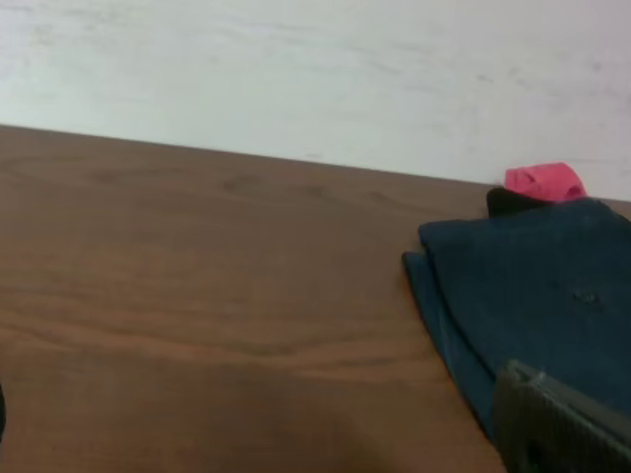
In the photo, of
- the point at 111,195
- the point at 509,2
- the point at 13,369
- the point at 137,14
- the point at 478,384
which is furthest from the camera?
the point at 509,2

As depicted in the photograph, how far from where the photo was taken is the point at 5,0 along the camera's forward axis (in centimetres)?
47.1

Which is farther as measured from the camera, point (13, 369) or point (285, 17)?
point (285, 17)

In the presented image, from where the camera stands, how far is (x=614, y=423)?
0.261 ft

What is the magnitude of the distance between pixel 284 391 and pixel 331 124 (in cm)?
36.0

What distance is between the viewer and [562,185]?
1.912ft

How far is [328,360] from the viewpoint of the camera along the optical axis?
1.128 feet

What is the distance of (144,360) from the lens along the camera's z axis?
0.306 metres

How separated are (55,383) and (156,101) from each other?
36.5 cm

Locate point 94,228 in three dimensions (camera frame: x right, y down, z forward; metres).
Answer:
(-0.193, -0.006, 0.410)

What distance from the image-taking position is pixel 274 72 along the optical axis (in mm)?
546

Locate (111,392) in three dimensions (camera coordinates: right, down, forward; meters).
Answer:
(-0.120, 0.092, 0.280)

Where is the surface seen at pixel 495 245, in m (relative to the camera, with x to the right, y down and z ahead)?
(0.151, 0.007, 0.452)

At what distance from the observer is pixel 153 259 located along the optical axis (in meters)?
0.394

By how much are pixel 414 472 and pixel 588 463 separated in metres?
0.233

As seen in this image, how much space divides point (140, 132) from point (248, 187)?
6.14 inches

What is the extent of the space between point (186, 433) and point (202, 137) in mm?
387

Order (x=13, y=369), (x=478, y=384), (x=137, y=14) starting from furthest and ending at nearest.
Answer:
1. (x=137, y=14)
2. (x=478, y=384)
3. (x=13, y=369)

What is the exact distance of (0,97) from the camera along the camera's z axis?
20.61 inches

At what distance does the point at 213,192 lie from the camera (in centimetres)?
51.1

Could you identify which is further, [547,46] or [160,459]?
[547,46]

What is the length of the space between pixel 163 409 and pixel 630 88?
24.29 inches

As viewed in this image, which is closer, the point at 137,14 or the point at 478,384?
the point at 478,384
